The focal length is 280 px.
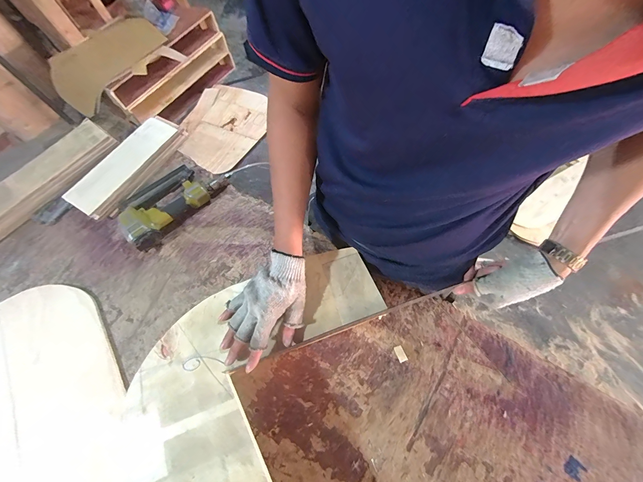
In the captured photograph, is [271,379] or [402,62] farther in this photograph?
[271,379]

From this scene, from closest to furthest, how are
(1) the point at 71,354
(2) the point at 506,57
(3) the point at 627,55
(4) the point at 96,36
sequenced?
(3) the point at 627,55
(2) the point at 506,57
(1) the point at 71,354
(4) the point at 96,36

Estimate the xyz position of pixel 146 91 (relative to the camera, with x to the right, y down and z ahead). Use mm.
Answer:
(-966, -825, 1550)

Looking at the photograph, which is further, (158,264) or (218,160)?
(218,160)

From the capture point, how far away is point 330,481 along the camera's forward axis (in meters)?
0.476

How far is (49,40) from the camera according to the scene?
1791 millimetres

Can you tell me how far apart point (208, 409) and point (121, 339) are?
0.298m

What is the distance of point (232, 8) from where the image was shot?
2.001 metres

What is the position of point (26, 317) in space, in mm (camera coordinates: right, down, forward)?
(-632, 163, 602)

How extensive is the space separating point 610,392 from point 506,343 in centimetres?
104.0

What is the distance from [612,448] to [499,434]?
176mm

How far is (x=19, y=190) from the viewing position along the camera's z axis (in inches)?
27.28

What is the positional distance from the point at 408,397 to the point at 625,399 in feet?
4.059

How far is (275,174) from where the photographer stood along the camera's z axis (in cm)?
43.7

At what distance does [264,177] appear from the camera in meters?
1.632

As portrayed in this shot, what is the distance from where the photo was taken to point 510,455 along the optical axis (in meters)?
0.473

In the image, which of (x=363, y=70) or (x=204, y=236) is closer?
(x=363, y=70)

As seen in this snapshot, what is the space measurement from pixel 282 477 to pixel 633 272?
1.718 meters

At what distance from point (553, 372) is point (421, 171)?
501 mm

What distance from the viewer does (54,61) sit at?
1.443 meters

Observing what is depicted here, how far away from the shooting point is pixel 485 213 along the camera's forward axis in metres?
0.367

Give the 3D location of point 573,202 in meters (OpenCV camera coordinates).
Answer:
(0.377, -0.058, 0.419)

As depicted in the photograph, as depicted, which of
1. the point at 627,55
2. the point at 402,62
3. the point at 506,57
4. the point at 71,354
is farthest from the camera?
the point at 71,354
